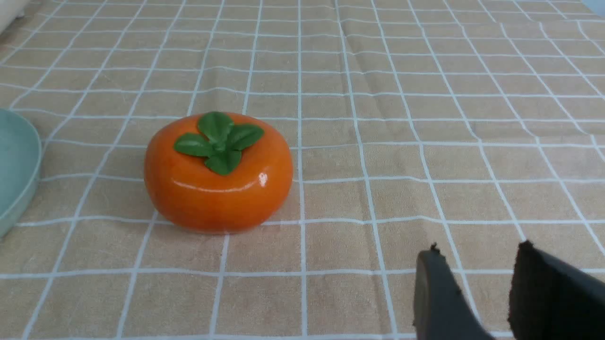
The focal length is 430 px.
Any idea how far the orange persimmon located at (217, 172) is from the point at (317, 34), in centimetres? A rough figure will do. Digits only. 30
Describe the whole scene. A shiny orange persimmon with a green leafy top rests on a beige, tile-like surface crossed by white lines. A rounded, pale green item is partly visible at the left edge. Two dark gripper fingertips poke into view at the lower right, and they are not holding the fruit.
Which one is more in the foreground, the orange persimmon located at (217, 172) or the point at (494, 114)? orange persimmon located at (217, 172)
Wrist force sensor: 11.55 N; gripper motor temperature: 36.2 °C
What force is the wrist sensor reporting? The wrist force sensor reads 11.55 N.
Distance of the point at (313, 139) from the lens, in centimetres? A rough figure will do. Digits only. 35
How far off is the point at (392, 191) from whoever took this picture, in centimetres? A rough figure will do. Digits only. 31
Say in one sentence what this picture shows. An orange persimmon with green leaves on top sits on a beige surface with a grid of white lines, with part of a pale green object at the left edge and dark gripper fingers at the lower right.
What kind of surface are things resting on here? A beige surface with white grid lines
